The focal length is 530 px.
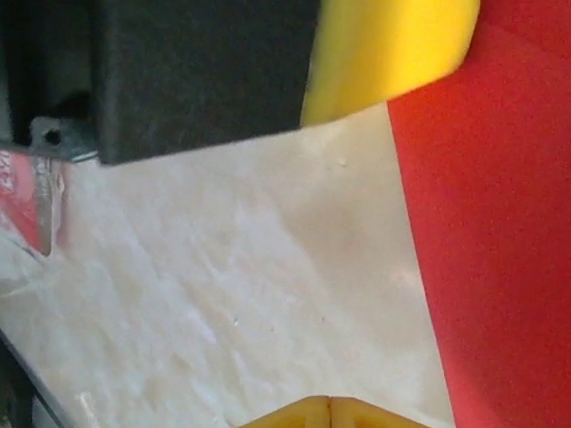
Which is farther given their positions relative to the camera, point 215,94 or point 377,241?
point 377,241

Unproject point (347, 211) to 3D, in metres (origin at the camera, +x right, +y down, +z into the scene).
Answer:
(0.015, 0.000, 0.130)

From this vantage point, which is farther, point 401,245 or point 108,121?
point 401,245

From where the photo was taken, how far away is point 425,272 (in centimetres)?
11.5

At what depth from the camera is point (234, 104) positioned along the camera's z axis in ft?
0.260

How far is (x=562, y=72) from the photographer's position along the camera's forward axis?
90 millimetres

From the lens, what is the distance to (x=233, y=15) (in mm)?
72

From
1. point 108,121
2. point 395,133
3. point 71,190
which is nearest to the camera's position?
point 108,121

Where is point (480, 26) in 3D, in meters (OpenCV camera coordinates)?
(0.038, -0.036, 0.100)

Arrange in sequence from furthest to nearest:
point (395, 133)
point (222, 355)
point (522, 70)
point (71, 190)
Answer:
point (71, 190), point (222, 355), point (395, 133), point (522, 70)

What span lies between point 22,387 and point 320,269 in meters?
0.262

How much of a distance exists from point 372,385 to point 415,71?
79mm

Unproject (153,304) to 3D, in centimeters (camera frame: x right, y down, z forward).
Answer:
(-5.0, 3.5, 20.4)

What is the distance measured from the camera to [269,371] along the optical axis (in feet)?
0.524

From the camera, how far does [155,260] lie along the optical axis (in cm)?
19.8

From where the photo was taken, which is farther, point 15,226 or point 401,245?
point 15,226

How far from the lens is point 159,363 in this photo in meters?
0.207

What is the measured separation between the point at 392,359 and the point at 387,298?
0.049ft

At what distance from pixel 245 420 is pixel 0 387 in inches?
9.25

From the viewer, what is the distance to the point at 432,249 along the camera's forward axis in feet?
0.373

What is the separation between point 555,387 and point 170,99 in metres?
0.087

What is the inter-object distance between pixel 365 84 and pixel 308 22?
0.015 meters

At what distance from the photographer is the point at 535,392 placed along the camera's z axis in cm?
10.0
